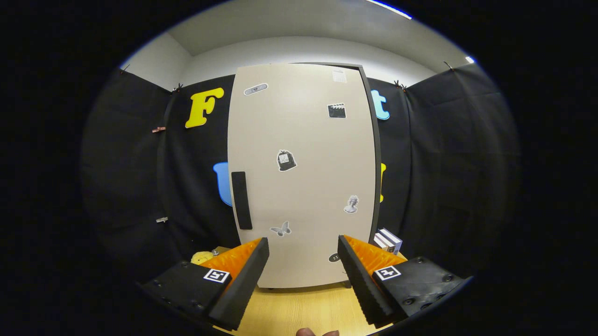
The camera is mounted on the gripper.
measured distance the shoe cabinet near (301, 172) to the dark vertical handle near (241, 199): 4.8 inches
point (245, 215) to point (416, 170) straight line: 40.7 inches
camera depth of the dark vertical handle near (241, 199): 10.1 inches
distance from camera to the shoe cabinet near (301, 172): 10.7 inches
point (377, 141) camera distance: 11.1 inches
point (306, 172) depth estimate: 10.8 inches
